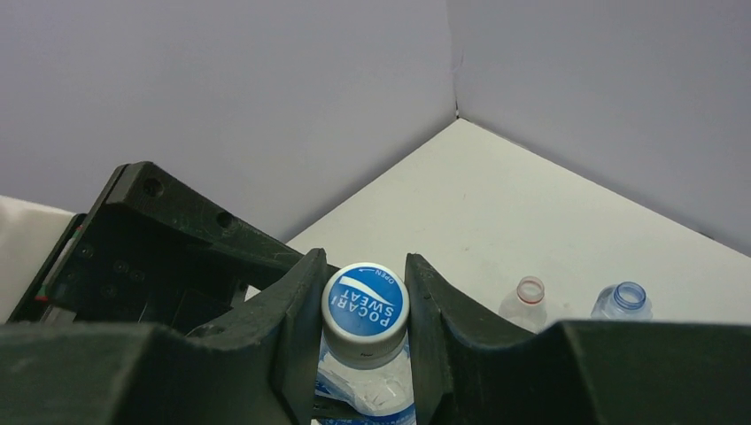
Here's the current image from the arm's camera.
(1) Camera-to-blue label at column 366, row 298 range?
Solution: Approximately 12.6 cm.
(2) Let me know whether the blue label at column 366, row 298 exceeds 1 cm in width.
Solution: yes
